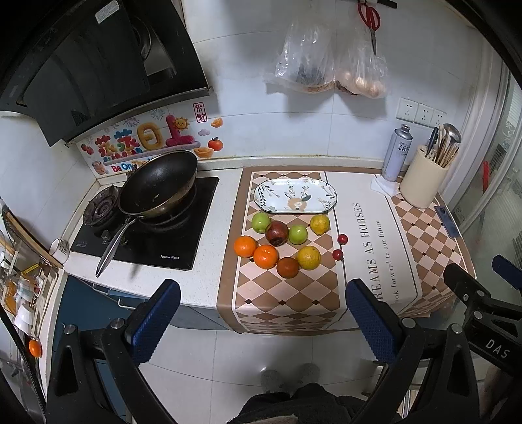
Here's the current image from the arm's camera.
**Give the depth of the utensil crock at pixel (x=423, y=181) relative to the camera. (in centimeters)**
The depth is 52.9 centimeters.

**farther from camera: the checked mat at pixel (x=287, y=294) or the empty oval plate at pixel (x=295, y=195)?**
The more distant is the empty oval plate.

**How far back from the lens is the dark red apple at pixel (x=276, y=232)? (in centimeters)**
53.2 centimeters from the camera.

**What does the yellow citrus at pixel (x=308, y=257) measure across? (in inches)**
Somewhere near 2.3 inches.

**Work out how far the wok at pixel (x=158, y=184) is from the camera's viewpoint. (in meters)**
I'd estimate 0.691 meters.

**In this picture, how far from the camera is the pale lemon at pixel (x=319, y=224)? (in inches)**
Roughly 21.9 inches from the viewpoint.

